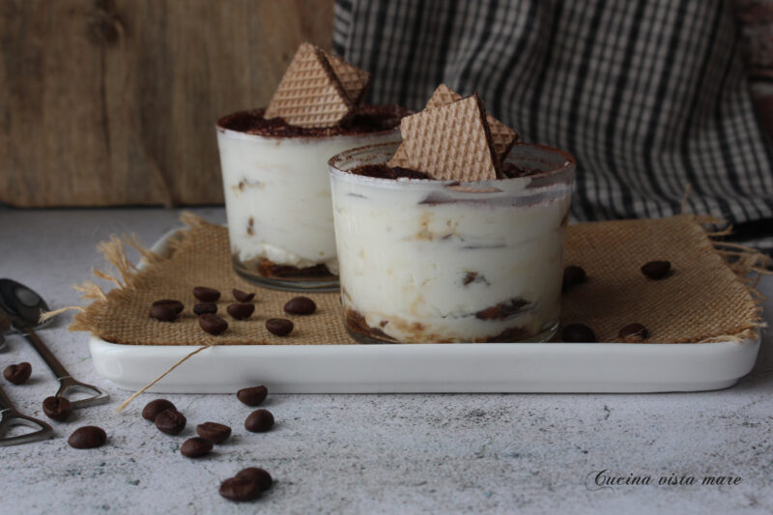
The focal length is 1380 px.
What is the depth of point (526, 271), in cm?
47.2
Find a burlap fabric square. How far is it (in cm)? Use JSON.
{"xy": [591, 300], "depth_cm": 53.2}
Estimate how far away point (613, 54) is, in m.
0.700
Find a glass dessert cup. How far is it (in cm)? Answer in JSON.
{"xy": [451, 250], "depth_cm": 46.1}
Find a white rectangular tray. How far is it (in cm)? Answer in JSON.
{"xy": [427, 366], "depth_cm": 46.6}
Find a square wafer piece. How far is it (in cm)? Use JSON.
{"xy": [450, 142], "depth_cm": 46.9}
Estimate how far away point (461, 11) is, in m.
0.704
